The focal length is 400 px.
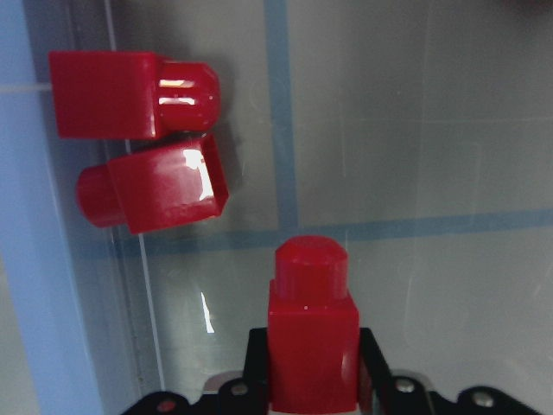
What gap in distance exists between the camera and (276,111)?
0.186 meters

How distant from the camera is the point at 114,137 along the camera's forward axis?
0.489ft

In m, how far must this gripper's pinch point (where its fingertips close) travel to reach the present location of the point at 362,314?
0.066

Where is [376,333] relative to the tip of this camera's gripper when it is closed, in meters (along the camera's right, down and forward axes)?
(0.041, 0.011, 0.060)

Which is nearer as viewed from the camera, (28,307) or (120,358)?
(28,307)

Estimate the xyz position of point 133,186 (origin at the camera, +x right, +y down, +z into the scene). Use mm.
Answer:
(-56, -9, 154)

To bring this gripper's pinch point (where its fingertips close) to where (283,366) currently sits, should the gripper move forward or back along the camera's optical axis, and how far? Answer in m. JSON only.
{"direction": "back", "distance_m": 0.022}

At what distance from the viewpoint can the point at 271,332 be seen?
138 millimetres

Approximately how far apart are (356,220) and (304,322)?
79 millimetres

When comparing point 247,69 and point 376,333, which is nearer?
point 247,69

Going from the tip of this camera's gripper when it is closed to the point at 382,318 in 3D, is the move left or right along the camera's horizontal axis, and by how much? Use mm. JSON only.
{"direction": "right", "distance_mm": 44}

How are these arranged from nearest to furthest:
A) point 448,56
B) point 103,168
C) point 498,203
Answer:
point 103,168 → point 448,56 → point 498,203

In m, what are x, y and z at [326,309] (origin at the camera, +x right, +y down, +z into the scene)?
(0.016, 0.034, 0.138)

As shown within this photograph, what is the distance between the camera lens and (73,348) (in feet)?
0.605

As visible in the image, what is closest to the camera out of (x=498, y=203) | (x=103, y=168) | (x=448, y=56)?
(x=103, y=168)

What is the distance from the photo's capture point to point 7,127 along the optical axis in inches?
5.84

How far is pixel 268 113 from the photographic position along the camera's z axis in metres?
0.186

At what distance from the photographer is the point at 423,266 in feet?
0.692

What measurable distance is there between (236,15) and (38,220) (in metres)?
0.120

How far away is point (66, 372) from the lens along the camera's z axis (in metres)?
0.187

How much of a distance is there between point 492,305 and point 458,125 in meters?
0.102

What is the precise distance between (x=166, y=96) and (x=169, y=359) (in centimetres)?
14.3

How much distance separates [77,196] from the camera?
0.163 metres

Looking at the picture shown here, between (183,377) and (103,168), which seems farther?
(183,377)

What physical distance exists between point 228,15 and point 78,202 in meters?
0.101

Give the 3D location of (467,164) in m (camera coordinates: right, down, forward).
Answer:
(0.093, -0.022, 0.197)

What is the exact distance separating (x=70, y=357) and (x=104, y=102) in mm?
120
